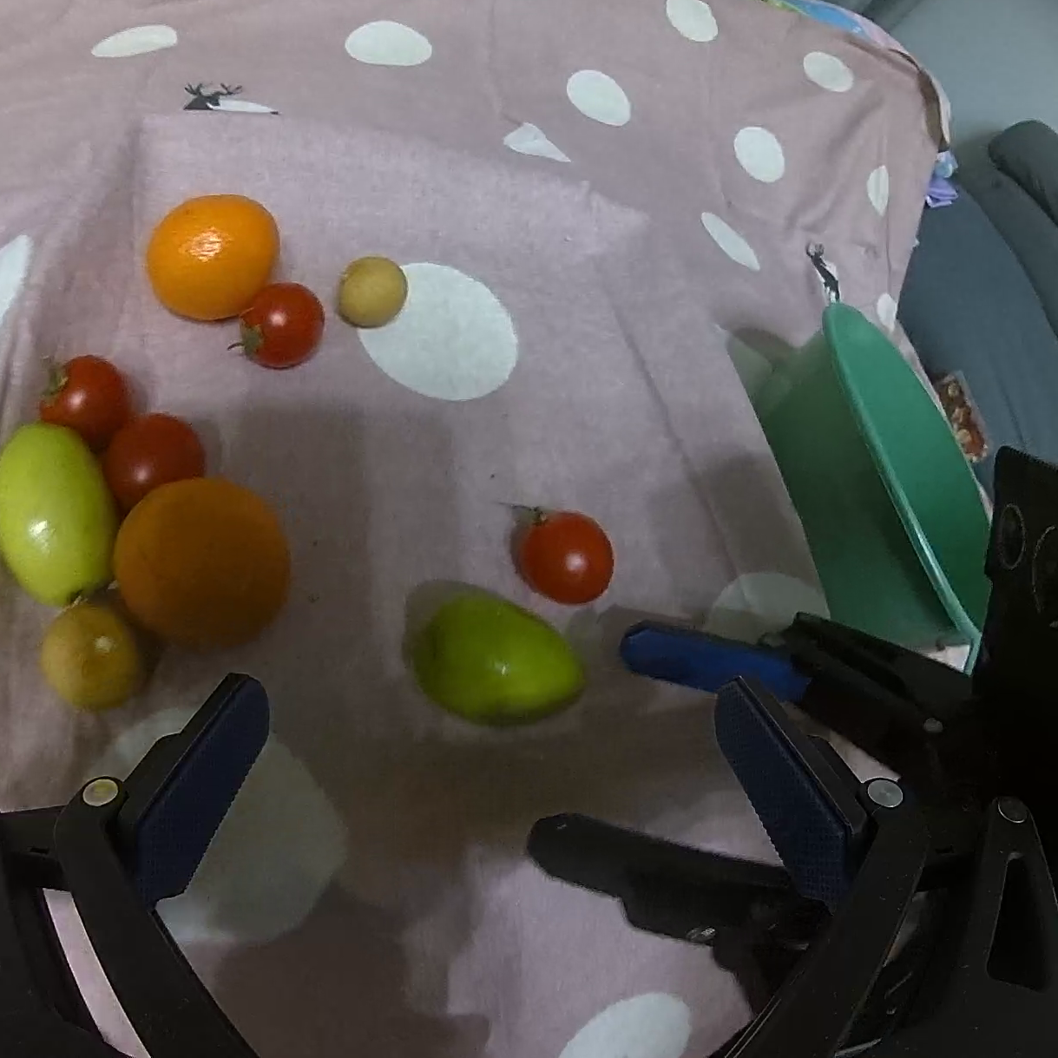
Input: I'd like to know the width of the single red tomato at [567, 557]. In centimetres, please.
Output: 3.1 centimetres.
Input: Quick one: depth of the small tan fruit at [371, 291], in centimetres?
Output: 17.3 centimetres.
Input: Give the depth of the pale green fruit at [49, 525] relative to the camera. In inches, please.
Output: 3.6 inches.
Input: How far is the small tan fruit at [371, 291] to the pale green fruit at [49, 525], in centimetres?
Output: 13.0 centimetres.
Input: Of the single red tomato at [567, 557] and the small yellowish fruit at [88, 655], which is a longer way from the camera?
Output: The single red tomato.
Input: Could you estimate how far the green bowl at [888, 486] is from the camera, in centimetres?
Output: 16.5 centimetres.
